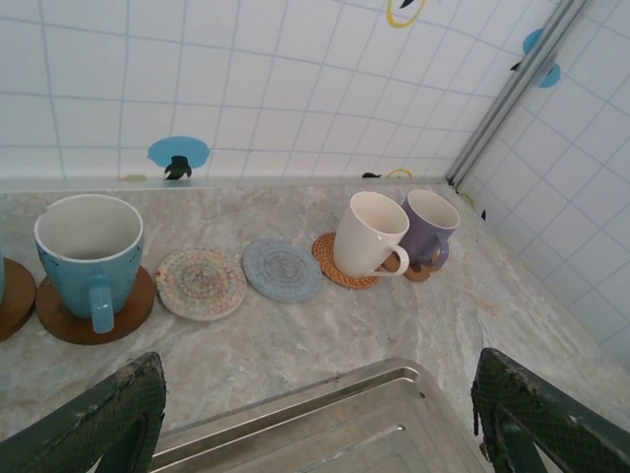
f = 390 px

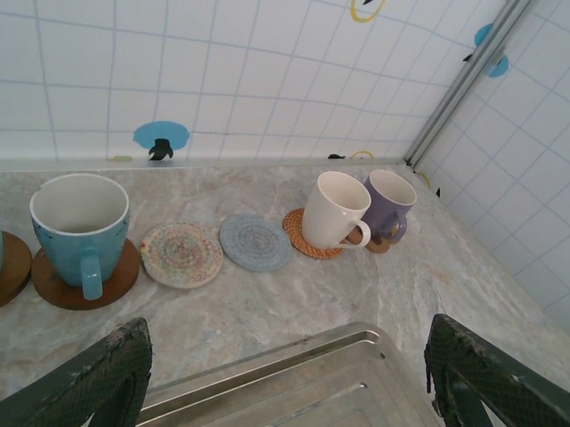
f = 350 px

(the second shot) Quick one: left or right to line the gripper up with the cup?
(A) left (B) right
(A) left
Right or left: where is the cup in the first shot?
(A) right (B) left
(B) left
